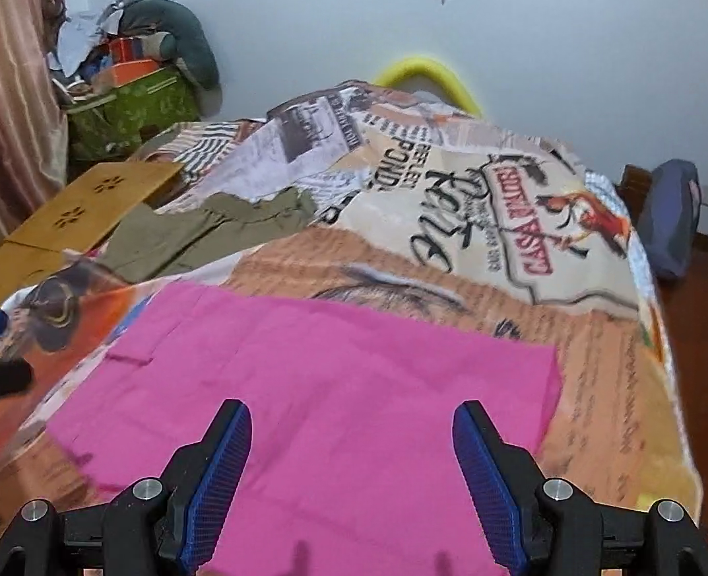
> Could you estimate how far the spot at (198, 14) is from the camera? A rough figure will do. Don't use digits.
fifty-five inches
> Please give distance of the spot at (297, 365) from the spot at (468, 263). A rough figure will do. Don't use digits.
nine inches
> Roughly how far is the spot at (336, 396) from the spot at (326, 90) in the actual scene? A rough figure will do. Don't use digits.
twenty-eight inches
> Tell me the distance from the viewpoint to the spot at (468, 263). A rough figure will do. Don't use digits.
seventeen inches
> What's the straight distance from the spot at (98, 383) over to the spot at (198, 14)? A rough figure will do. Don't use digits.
seventy inches
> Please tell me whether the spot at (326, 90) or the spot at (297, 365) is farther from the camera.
the spot at (326, 90)
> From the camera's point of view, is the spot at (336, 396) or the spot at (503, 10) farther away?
the spot at (503, 10)
